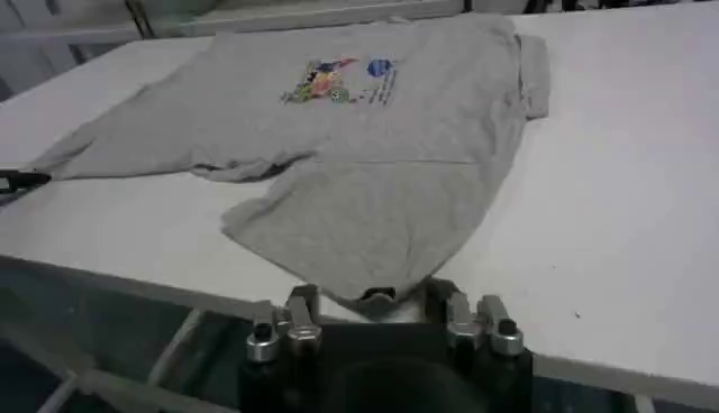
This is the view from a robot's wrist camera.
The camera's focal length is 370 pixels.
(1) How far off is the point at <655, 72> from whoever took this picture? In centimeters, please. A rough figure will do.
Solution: Looks like 37 cm.
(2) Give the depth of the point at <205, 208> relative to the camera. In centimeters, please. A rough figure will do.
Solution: 33 cm from the camera.
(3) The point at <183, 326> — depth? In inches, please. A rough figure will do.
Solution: The depth is 40 in.
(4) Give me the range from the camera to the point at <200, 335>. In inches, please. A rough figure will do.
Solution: Depth: 39 in.
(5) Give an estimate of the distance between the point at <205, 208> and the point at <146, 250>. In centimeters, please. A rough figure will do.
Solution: It's about 6 cm.
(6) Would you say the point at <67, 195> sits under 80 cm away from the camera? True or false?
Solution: true
